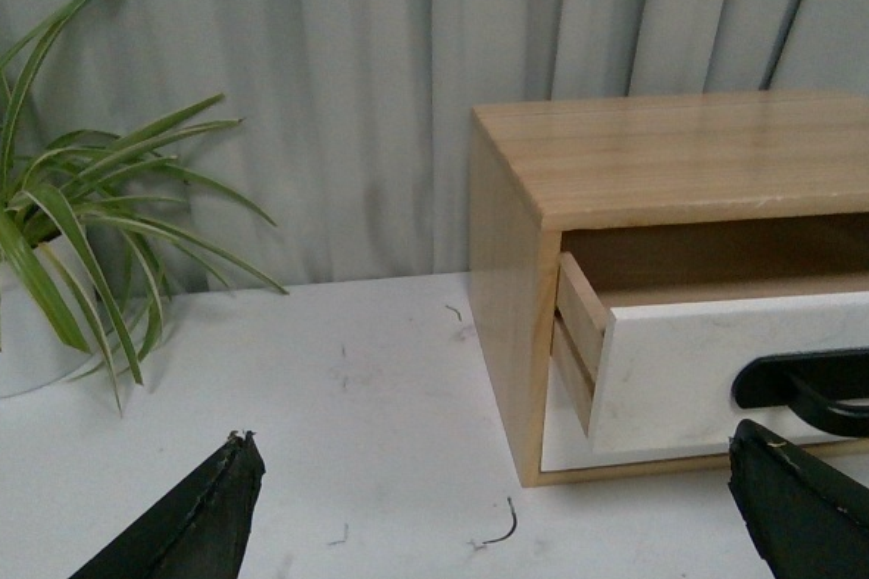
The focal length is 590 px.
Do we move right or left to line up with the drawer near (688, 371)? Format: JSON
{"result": "right"}
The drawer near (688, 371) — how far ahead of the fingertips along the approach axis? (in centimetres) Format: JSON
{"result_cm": 13}
